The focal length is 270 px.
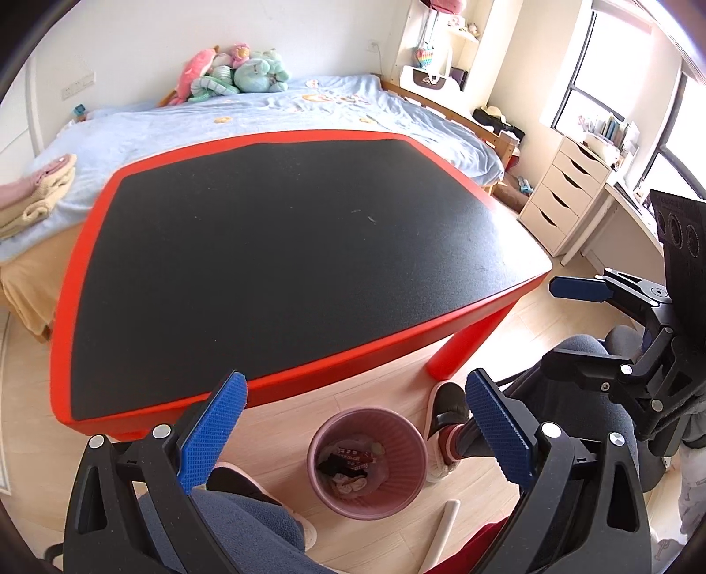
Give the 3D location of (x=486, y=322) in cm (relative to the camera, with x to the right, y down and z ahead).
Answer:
(27.4, 5.0, 52.2)

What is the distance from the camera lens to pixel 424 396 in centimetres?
69.7

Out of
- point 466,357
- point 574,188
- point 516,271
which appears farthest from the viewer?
point 574,188

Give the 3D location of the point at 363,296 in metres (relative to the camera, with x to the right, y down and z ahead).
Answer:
(0.008, -0.003, 0.265)

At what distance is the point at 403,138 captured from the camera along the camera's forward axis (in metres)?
0.593

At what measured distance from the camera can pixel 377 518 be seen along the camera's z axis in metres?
0.329

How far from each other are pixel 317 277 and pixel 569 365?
228 millimetres

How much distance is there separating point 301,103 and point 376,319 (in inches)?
43.44

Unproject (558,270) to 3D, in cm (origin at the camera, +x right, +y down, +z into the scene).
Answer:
(117.7, -16.7, 125.2)

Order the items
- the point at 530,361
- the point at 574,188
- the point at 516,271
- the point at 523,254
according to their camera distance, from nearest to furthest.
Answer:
1. the point at 516,271
2. the point at 523,254
3. the point at 530,361
4. the point at 574,188

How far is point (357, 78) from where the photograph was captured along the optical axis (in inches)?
49.68

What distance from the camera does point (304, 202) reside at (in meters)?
0.344

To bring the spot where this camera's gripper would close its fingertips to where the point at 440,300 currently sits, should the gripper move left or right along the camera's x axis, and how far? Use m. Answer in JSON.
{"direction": "right", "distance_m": 0.089}

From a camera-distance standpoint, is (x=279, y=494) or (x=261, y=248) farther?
(x=279, y=494)

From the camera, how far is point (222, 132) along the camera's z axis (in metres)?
0.622

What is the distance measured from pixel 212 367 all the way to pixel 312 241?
17.3 cm

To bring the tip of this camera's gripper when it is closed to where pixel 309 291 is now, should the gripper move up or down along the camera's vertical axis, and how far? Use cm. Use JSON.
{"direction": "up", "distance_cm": 4.2}

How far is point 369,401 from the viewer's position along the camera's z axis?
0.666 metres

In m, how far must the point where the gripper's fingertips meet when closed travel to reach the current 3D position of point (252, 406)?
0.133

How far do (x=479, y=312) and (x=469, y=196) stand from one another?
268 mm

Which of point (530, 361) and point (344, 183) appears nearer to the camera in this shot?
point (344, 183)

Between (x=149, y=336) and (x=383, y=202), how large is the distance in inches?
13.37

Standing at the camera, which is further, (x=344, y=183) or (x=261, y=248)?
(x=344, y=183)

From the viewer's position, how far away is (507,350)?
844mm

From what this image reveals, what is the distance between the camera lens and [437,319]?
0.864 ft

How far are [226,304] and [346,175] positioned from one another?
0.293 meters

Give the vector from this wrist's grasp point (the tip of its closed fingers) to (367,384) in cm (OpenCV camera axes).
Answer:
(3.0, 19.1, 56.4)
